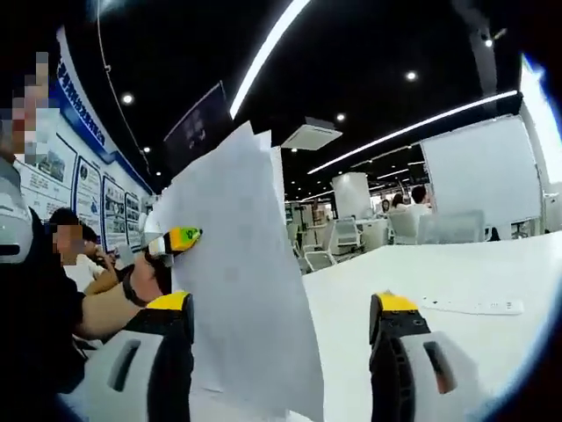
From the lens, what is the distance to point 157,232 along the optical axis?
256 millimetres

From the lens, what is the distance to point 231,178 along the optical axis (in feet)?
0.580

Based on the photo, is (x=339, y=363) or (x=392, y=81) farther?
(x=392, y=81)

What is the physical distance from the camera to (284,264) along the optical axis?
14.5 centimetres

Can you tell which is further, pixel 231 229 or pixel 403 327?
pixel 231 229

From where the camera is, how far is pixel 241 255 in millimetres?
163

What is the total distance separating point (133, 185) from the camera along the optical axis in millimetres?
3115

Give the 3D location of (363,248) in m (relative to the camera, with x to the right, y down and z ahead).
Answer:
(1.636, 0.697, 3.409)

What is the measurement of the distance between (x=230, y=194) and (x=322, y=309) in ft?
1.208

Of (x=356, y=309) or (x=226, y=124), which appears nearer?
(x=356, y=309)

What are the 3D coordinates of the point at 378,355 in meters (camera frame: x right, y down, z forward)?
(0.047, 0.068, 0.060)

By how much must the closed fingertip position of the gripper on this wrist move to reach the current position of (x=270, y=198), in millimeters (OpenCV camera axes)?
(-20, -68, 25)

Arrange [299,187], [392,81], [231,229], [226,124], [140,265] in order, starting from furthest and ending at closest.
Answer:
1. [299,187]
2. [392,81]
3. [226,124]
4. [140,265]
5. [231,229]

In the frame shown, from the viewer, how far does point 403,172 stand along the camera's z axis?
530.6 centimetres

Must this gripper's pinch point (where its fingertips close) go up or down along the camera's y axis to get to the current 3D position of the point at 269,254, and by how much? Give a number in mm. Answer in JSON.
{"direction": "up", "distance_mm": 21}

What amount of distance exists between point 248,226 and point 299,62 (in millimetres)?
2657

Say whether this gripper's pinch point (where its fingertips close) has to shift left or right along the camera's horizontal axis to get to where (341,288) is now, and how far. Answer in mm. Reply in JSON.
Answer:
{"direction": "right", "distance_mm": 169}

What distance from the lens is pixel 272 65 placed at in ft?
6.167

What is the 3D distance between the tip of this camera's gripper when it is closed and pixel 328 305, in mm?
352

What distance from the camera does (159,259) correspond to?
0.779 ft

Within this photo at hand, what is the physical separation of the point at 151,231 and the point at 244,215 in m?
0.200

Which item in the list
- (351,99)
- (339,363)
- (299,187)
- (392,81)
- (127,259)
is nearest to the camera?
(339,363)

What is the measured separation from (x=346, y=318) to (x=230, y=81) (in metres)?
2.862

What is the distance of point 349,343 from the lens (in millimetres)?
245

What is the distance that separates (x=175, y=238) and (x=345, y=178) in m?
5.880

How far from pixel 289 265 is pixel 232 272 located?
0.193 ft

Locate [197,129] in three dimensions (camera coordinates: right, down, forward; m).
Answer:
(-0.403, -0.401, 0.755)
